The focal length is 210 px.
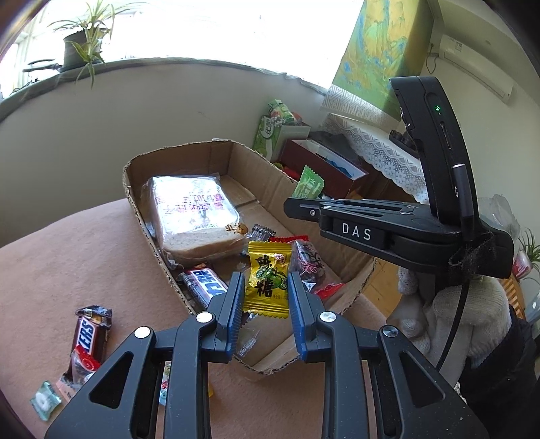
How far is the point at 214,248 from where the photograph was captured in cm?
18.4

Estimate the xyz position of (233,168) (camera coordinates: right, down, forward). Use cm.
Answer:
(-5.1, -8.7, 31.4)

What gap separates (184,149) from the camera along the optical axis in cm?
25.1

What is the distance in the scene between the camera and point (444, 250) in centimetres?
6.5

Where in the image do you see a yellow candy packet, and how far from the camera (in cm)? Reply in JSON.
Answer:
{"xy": [267, 282], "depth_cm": 11.9}

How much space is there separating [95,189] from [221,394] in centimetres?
66.5

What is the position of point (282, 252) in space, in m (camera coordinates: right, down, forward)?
(0.010, 0.017, 0.129)

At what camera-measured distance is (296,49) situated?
616mm

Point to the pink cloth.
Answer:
(68, 263)

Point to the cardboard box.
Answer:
(135,199)

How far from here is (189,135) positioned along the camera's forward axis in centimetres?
62.0

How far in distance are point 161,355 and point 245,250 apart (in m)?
0.158

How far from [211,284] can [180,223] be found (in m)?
0.060

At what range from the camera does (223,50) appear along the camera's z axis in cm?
48.0

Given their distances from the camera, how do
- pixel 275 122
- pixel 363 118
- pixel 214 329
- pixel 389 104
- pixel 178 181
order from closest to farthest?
pixel 214 329
pixel 178 181
pixel 275 122
pixel 363 118
pixel 389 104

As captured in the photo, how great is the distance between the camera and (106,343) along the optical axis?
0.377 ft

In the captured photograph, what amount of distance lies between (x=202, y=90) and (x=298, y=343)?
0.693 metres

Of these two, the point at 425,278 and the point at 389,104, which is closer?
the point at 425,278

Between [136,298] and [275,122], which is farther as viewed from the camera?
[275,122]

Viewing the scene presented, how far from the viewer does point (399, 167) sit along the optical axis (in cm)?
80.6
